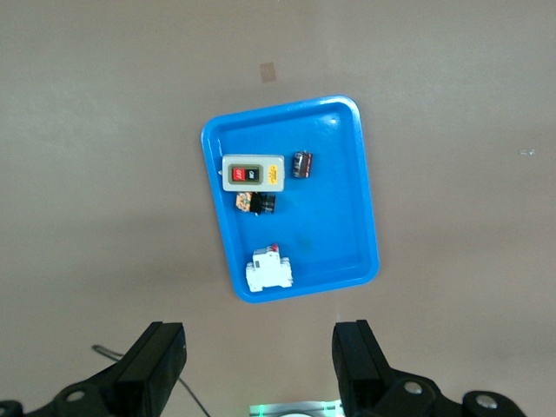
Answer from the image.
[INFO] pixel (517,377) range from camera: 68.3 centimetres.
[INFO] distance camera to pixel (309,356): 66.6 centimetres.
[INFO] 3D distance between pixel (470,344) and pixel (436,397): 66.5 centimetres.
